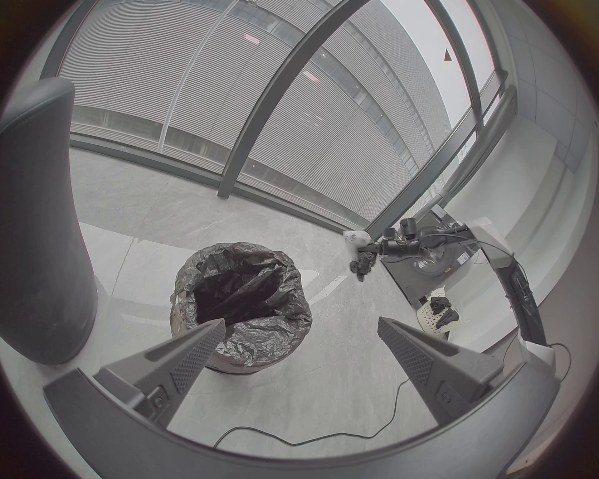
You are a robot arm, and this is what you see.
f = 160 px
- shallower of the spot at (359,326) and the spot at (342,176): spot at (359,326)
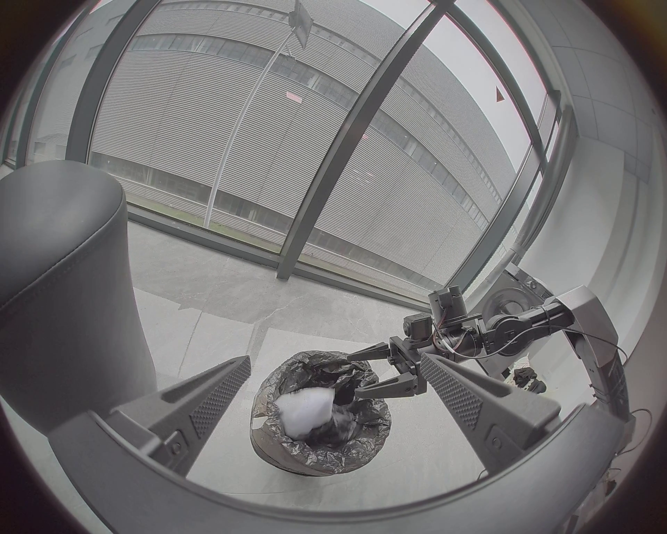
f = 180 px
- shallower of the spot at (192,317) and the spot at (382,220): spot at (192,317)
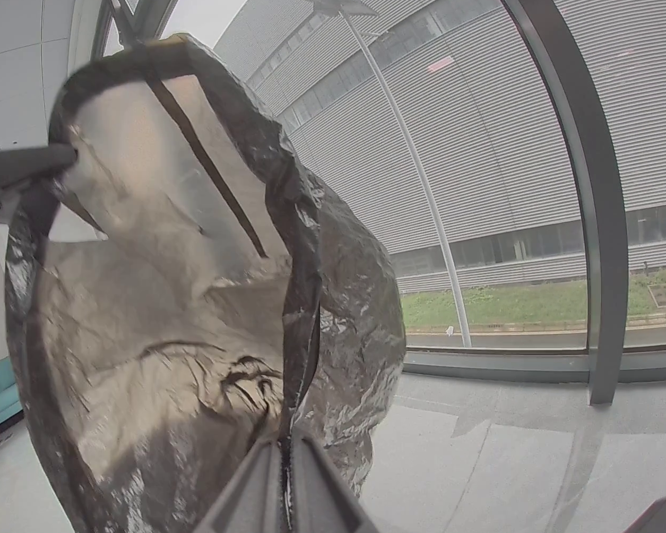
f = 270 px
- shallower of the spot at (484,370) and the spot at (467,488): spot at (467,488)
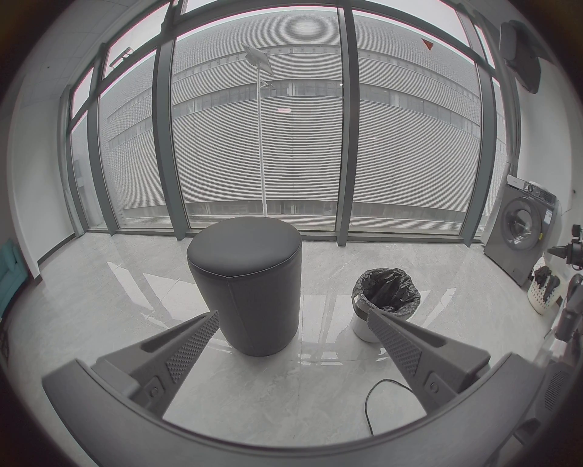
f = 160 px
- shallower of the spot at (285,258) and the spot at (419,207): spot at (285,258)
